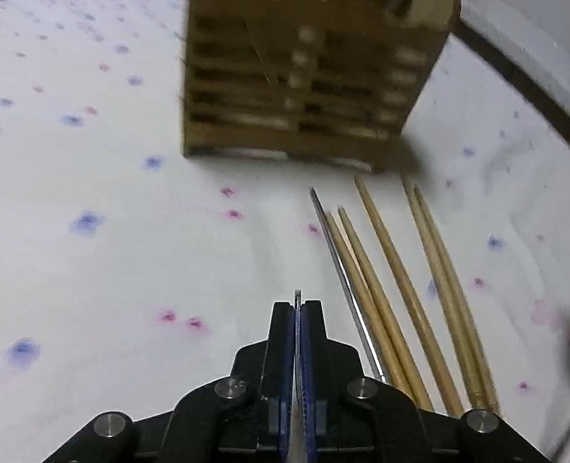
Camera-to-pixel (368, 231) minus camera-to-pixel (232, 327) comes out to fifty-six millimetres.
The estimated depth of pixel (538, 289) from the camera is two hundred thirty-six millimetres.
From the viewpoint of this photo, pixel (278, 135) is two hundred forty millimetres away.
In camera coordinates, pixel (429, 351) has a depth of one hundred ninety millimetres.
